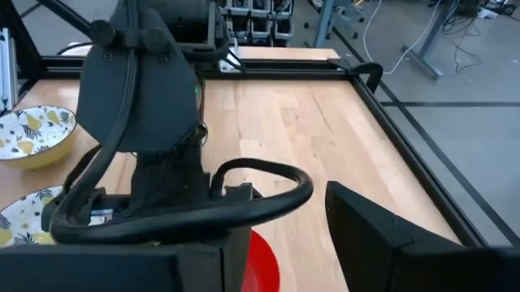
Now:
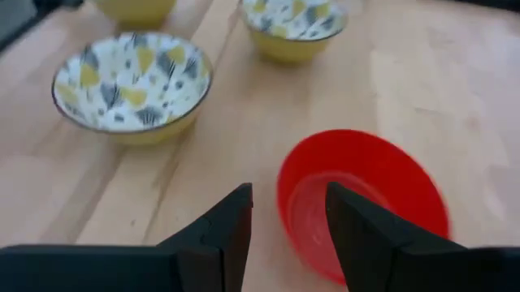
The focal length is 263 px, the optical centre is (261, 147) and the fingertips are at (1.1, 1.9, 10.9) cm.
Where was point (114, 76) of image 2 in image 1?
[26, 227]
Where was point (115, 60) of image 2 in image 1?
[25, 214]
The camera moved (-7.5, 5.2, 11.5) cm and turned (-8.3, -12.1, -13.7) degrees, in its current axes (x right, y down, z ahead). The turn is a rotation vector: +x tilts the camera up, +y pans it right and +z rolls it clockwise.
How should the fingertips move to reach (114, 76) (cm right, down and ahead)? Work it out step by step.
In image 1: (26, 227)
Lens distortion: small
Corrected for the turn = (26, 227) rotated by (8.3, 12.1, 13.7) degrees = (108, 137)
Parallax in y = 137 - 76 = 61 px
Pixels from centre = 137 - 147 = -10 px
Depth = (focal length · move down - pixels from centre · move ahead) / parallax = (263 · 5.2 - (-10) · 11.5) / 61 = (1367.6 - (-115)) / 61 = 1482.6 / 61 = 24.3 cm
Right of the camera ≈ -13.7 cm
Down from the camera ≈ -6.7 cm
Offset = (right, down, depth) - fingertips = (-13.7, -6.7, 24.3) - (1.1, 1.9, 10.9) = (-14.8, -8.6, 13.4) cm
Would closing now pinch that exact spot? no
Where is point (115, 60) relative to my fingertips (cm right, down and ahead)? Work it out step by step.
In image 1: (25, 214)
Lens distortion: small
Corrected for the turn = (25, 214) rotated by (8.3, 12.1, 13.7) degrees = (109, 126)
Parallax in y = 126 - 60 = 66 px
Pixels from centre = 126 - 147 = -21 px
Depth = (focal length · move down - pixels from centre · move ahead) / parallax = (263 · 5.2 - (-21) · 11.5) / 66 = (1367.6 - (-241.5)) / 66 = 1609.1 / 66 = 24.4 cm
Right of the camera ≈ -13.7 cm
Down from the camera ≈ -8.2 cm
Offset = (right, down, depth) - fingertips = (-13.7, -8.2, 24.4) - (1.1, 1.9, 10.9) = (-14.8, -10.1, 13.5) cm
Would closing now pinch that exact spot? no
